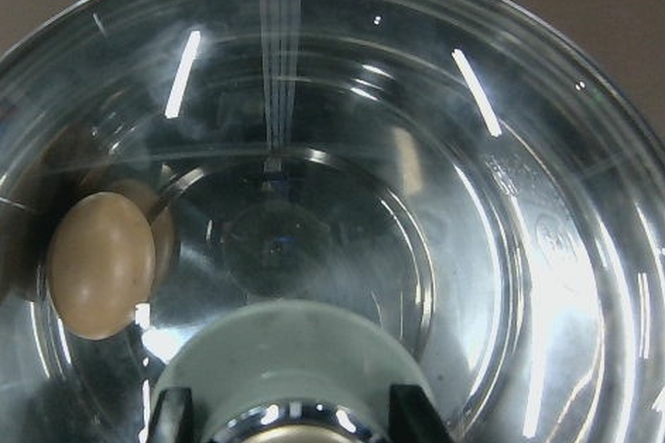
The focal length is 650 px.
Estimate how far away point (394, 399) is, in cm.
14.7
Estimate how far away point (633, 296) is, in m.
0.19
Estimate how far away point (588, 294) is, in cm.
21.1
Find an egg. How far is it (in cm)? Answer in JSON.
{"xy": [103, 263], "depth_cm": 24.6}
